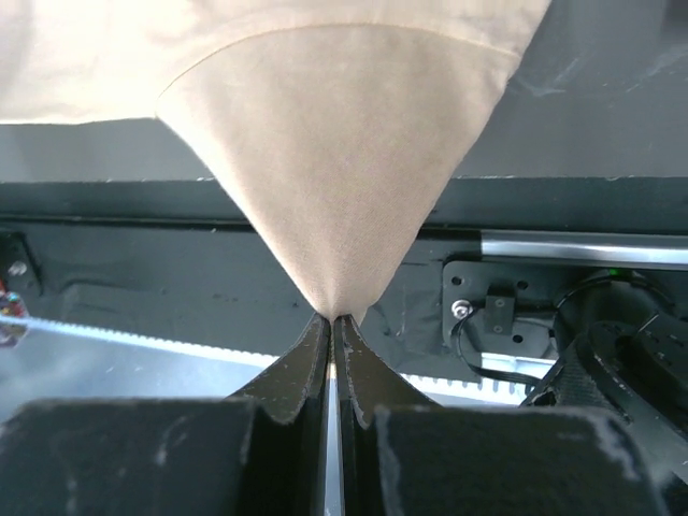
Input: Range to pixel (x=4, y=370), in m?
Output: 0.550 m
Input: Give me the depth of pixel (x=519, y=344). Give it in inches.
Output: 11.1 in
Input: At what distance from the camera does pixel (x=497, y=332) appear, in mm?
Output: 283 mm
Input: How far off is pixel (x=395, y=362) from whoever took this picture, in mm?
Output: 326 mm
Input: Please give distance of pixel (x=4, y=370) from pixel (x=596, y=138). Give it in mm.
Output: 701 mm
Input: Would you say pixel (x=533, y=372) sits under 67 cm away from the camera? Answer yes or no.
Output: yes
